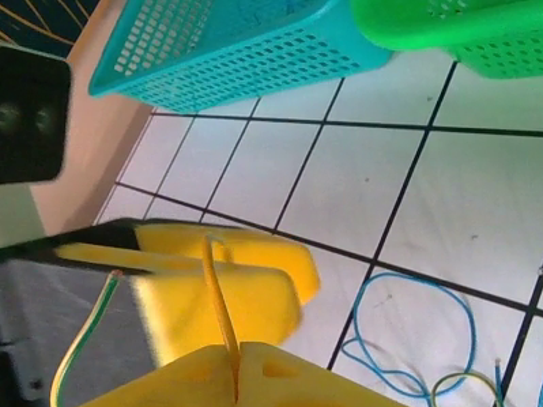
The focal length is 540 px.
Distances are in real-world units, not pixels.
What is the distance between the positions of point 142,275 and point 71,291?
0.063 ft

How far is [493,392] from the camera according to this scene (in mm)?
280

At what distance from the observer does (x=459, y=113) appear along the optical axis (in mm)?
365

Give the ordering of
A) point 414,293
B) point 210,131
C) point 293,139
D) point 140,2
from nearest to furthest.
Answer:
1. point 414,293
2. point 293,139
3. point 210,131
4. point 140,2

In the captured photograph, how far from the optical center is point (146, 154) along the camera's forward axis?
0.640 m

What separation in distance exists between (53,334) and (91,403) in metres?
0.062

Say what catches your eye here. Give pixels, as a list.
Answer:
- yellow wire [221, 301]

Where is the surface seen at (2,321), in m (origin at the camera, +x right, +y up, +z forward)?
(-0.069, -0.030, 0.133)

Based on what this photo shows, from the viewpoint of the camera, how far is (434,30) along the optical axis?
0.275m

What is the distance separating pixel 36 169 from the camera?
0.543 feet

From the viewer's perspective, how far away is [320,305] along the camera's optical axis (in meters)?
0.373

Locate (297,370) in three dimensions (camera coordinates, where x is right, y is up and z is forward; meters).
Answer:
(0.004, -0.025, 0.081)

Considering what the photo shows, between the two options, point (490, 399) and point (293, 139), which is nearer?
point (490, 399)

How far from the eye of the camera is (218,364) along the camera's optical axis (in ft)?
0.271

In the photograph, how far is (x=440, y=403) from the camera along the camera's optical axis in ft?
0.966

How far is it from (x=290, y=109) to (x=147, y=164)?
0.219 metres

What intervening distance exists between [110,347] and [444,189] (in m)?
0.273

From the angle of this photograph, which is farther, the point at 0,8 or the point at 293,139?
the point at 0,8
